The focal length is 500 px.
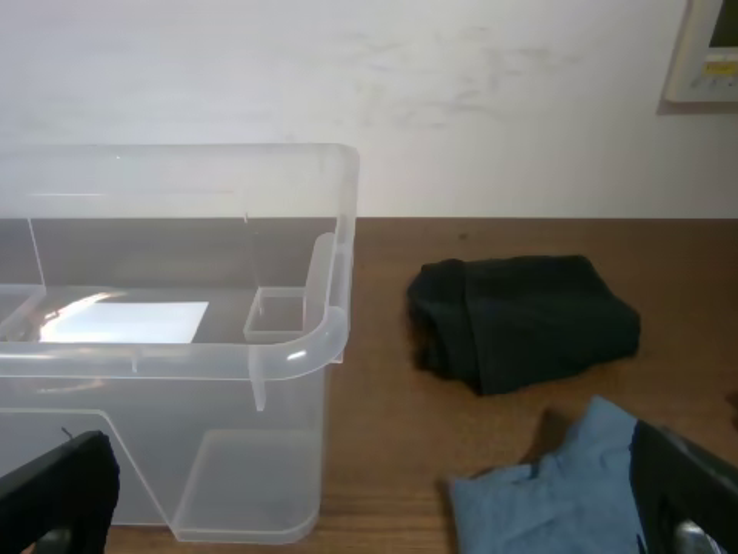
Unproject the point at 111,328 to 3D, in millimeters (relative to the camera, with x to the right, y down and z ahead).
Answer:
(-212, 43, 403)

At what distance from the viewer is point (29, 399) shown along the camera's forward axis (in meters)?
0.20

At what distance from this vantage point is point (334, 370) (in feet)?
1.23

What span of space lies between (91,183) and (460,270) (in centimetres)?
32.8

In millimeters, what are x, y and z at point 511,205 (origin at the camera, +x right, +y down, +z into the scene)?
(173, -87, 615)

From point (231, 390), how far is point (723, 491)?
0.537 ft

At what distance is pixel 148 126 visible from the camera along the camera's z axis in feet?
1.84

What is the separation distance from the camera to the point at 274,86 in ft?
1.77

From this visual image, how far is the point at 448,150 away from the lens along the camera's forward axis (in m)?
0.58

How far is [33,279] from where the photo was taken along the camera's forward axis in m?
0.46

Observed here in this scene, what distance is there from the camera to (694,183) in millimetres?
603

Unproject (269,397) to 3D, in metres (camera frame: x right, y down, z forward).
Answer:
(-0.040, 0.048, 0.199)

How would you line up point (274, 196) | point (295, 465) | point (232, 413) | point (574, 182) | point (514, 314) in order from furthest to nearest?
1. point (574, 182)
2. point (274, 196)
3. point (514, 314)
4. point (295, 465)
5. point (232, 413)

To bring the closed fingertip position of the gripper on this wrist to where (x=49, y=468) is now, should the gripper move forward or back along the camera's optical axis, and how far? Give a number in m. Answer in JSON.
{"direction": "back", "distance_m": 0.021}

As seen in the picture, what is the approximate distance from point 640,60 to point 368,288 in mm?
377

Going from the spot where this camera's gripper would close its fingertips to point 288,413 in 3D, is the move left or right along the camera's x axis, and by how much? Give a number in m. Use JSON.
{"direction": "left", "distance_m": 0.030}

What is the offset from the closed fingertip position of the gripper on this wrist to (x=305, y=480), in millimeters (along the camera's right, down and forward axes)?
(-27, 64, 145)

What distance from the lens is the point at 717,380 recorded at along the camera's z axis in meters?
0.37

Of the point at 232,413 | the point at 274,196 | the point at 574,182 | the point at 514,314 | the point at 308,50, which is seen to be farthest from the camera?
the point at 574,182

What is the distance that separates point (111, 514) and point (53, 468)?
0.02 m

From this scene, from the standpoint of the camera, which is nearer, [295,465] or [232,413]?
[232,413]

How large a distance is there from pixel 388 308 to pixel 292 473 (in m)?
0.23

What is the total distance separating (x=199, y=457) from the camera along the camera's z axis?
22.3 cm

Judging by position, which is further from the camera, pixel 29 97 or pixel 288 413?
pixel 29 97

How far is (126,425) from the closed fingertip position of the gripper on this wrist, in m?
0.15

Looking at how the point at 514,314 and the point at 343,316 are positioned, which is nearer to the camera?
the point at 343,316

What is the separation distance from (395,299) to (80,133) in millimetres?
418
